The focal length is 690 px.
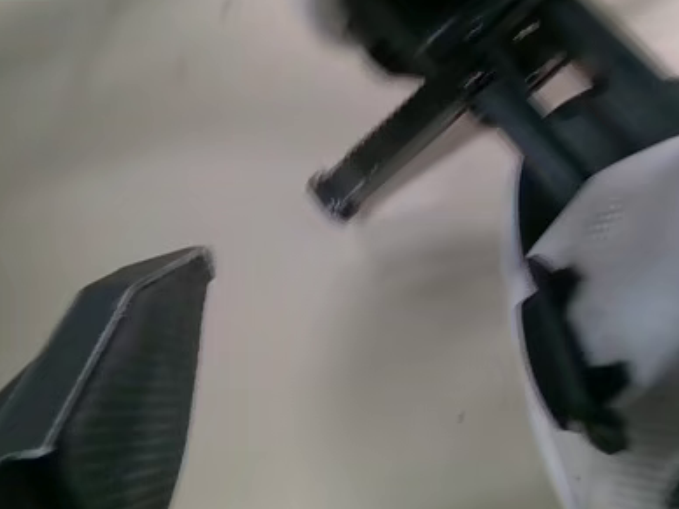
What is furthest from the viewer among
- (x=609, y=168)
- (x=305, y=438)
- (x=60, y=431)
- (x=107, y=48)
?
(x=107, y=48)

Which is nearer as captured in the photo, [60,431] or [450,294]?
[60,431]

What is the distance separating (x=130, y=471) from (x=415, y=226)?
0.107m

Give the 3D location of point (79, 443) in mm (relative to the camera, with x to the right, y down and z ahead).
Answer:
(-24, 17, 65)

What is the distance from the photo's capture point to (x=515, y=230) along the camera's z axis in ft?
0.492

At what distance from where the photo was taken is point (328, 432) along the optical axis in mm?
151

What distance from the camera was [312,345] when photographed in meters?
0.162

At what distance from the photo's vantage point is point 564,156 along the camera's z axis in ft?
0.420

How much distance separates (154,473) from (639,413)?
60 millimetres

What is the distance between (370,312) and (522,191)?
0.045 meters

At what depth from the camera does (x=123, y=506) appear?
0.071 m

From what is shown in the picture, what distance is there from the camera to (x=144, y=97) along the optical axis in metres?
0.221

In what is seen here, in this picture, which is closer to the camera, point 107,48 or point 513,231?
point 513,231

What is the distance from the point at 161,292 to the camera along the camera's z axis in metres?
0.083

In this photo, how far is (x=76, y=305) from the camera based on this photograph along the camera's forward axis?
0.077 meters

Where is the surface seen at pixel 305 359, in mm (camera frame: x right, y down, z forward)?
(-8, 24, 161)

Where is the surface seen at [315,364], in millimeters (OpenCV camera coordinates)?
(-5, 25, 160)

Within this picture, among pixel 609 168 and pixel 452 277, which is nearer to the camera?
pixel 609 168

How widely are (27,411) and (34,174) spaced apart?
17.3 cm

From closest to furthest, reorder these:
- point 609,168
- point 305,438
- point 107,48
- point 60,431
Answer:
point 60,431
point 609,168
point 305,438
point 107,48

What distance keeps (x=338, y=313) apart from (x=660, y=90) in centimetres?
8.6

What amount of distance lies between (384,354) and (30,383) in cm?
9.8

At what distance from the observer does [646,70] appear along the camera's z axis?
0.409 feet
